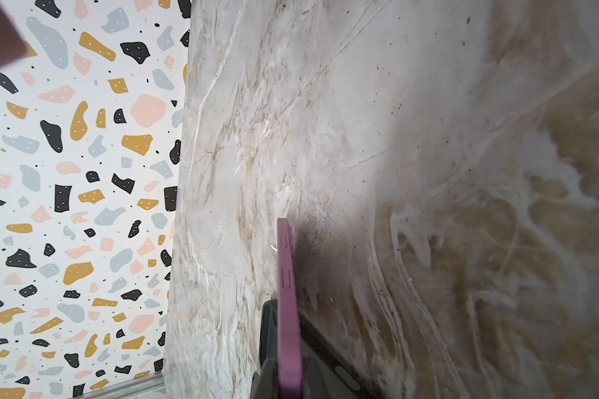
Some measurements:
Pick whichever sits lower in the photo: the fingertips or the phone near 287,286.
the fingertips

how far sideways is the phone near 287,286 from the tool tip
right 1 mm

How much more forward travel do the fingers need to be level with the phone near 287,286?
33 mm

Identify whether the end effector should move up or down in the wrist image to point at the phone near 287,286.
up

